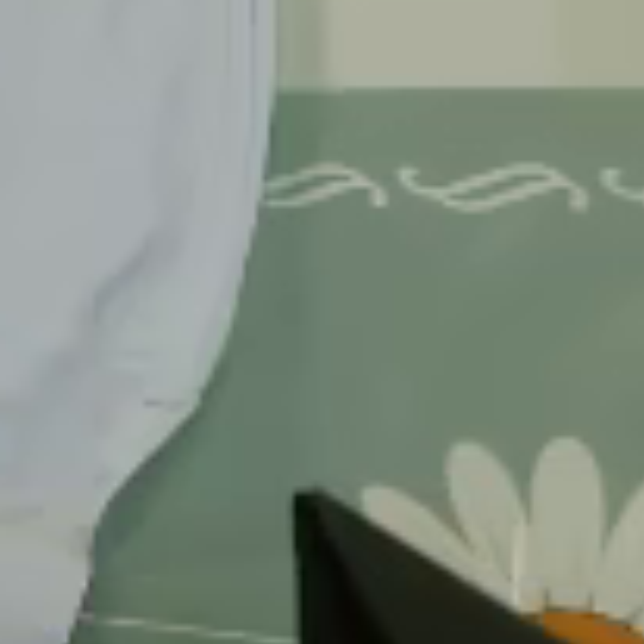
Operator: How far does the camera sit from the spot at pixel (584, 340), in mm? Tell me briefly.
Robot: The spot at pixel (584, 340) sits about 289 millimetres away.
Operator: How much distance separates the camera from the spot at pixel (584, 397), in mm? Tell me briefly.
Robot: 295 millimetres, roughly.
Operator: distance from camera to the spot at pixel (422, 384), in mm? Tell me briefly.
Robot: The spot at pixel (422, 384) sits about 302 millimetres away.
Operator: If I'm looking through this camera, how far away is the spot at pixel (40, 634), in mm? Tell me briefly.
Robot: I'd estimate 367 millimetres.
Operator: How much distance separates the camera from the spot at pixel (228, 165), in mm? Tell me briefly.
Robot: Looks like 286 millimetres.
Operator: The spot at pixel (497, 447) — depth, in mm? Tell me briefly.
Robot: Roughly 305 millimetres.
